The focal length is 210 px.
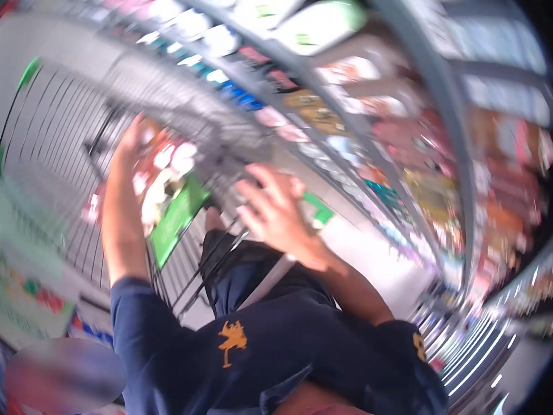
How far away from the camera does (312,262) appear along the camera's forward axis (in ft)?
1.14

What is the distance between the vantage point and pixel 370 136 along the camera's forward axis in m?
0.57

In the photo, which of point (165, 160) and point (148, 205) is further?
point (148, 205)

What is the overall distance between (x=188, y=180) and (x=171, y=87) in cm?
69.8

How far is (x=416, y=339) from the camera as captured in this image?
0.24 meters

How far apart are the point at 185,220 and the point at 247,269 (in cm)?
23.0

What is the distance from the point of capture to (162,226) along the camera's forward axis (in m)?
0.58

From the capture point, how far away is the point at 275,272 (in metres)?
0.40

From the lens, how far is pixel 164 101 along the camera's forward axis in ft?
2.97

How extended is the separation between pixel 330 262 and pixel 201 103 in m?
1.00

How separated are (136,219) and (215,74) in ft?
2.21

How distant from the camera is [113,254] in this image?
239mm

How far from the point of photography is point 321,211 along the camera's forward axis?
38.9cm

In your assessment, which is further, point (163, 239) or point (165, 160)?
point (163, 239)

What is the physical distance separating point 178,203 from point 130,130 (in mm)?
258

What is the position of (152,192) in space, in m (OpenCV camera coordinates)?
(-0.367, -0.045, 0.557)

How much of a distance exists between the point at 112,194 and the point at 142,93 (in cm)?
86.6

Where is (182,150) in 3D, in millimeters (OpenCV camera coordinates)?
(-258, -157, 530)

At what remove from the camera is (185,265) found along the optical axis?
69.9 cm

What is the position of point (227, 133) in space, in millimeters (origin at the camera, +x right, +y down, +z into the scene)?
(-266, -409, 1103)
